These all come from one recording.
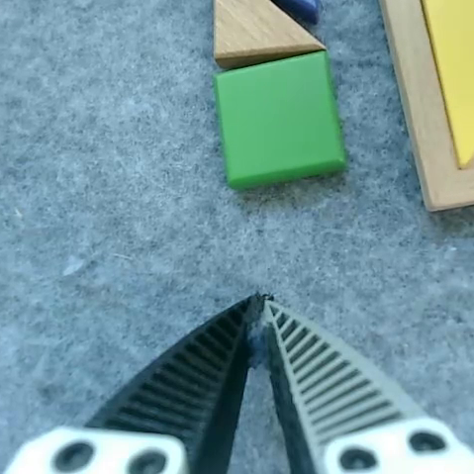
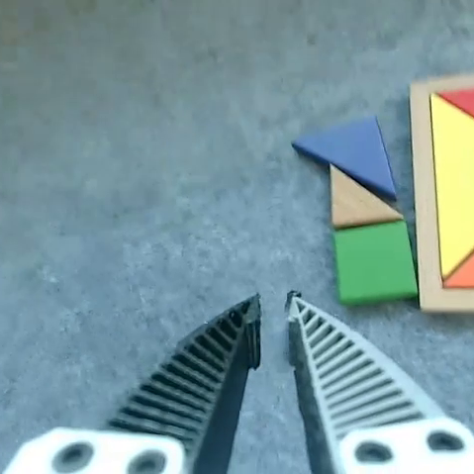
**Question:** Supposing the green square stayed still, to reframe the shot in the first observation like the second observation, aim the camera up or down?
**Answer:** up

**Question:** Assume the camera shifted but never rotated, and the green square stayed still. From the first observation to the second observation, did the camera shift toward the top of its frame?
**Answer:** yes

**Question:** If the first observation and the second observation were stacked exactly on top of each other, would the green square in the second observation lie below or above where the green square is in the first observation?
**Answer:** below

